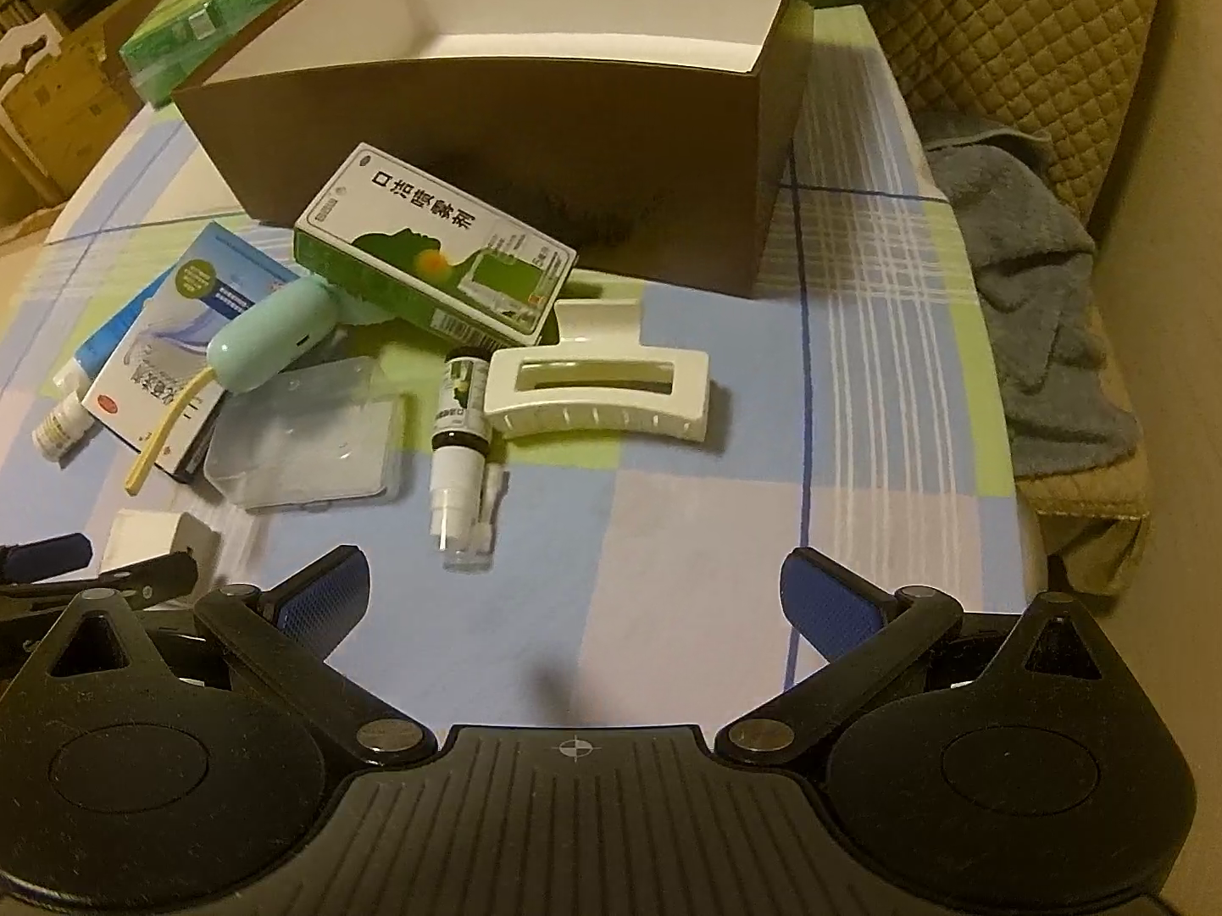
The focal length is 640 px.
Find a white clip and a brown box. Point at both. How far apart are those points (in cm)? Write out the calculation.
White clip: pixel (587, 382), depth ~ 24.8 cm
Brown box: pixel (597, 69), depth ~ 20.3 cm
Gap in the image plane ~ 11.0 cm
Depth gap = 24.8 - 20.3 = 4.5 cm
Total distance = sqrt(gap in the image plane**2 + depth gap**2) = sqrt(11.0**2 + 4.5**2) = 11.9 cm
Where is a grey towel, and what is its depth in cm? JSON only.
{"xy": [1030, 252], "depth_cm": 51.1}
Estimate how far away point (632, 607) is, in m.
0.218
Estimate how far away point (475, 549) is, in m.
0.237
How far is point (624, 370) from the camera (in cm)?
24.3
